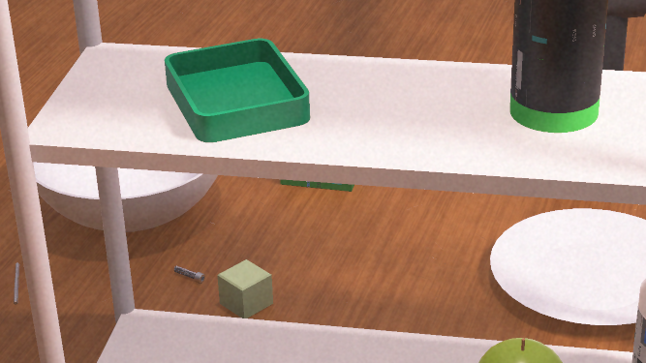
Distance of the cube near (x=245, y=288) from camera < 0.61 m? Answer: no
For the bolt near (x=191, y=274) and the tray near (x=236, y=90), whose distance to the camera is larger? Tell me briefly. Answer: Looks like the bolt.
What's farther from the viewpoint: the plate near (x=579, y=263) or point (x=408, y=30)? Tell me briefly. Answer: Farther: point (x=408, y=30)
